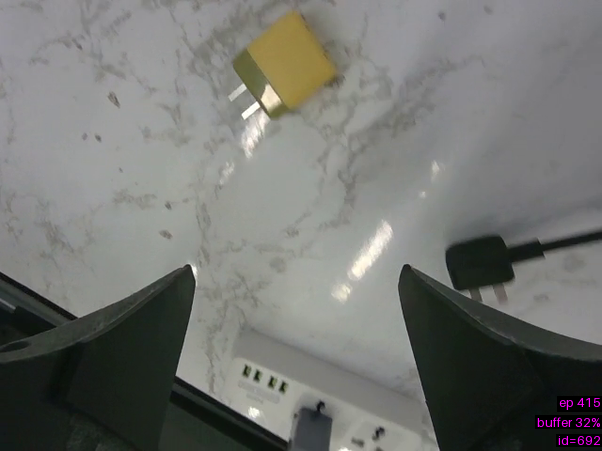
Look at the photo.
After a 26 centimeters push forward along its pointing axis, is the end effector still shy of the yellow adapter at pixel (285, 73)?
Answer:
no
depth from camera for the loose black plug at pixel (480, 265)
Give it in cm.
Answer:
21.0
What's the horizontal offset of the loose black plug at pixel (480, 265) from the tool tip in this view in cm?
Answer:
10.6 to the right
